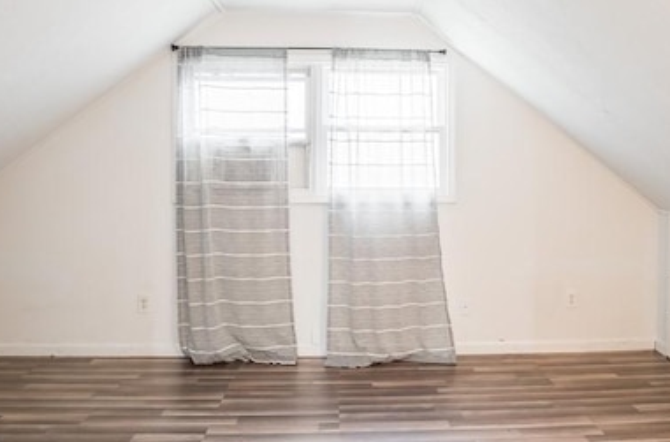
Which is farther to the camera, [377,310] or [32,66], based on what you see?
[377,310]

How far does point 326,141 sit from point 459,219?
1.08 m

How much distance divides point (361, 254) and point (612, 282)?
181 centimetres

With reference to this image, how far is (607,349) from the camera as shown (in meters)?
3.98

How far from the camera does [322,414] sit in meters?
3.10

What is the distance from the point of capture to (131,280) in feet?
13.1

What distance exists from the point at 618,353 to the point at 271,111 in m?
2.94

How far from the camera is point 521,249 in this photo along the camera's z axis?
3.95 meters

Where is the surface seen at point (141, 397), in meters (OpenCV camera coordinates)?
(-1.09, 0.99, 3.39)

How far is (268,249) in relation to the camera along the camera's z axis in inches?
152

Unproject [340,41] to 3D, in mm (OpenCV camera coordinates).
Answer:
(41, -1249, 3820)

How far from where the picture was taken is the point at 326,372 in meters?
3.73

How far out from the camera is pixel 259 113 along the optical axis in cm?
381

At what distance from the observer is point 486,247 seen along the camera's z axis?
3944mm

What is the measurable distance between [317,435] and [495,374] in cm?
133

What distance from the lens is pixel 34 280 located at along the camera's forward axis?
4.01 metres

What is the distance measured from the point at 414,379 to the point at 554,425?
913mm

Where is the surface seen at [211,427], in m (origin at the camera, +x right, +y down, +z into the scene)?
(-0.61, 1.03, 3.00)

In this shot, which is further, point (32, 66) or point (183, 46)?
point (183, 46)

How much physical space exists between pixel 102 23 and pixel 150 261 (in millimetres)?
1698

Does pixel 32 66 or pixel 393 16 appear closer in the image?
pixel 32 66
